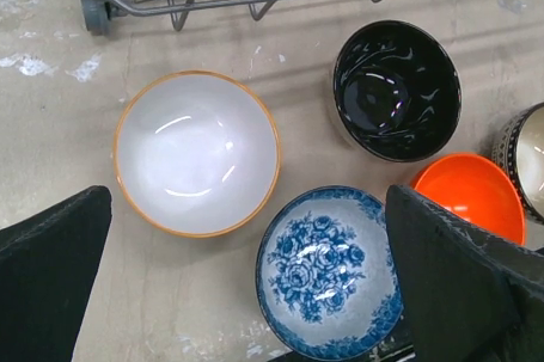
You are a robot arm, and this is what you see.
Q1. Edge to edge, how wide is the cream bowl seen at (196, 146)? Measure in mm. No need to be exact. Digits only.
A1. 112

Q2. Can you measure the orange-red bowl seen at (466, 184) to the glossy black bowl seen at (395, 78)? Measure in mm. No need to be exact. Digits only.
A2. 109

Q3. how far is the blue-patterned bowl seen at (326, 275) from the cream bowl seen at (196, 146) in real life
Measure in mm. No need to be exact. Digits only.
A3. 146

